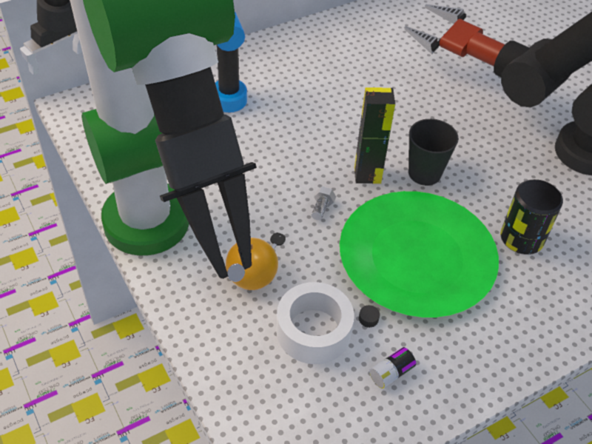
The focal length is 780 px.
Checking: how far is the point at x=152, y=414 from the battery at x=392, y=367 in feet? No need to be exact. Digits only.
3
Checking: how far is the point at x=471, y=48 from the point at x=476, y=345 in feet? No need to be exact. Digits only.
2
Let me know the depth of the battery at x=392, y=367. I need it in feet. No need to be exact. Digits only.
4
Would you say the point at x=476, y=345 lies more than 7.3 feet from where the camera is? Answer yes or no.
No
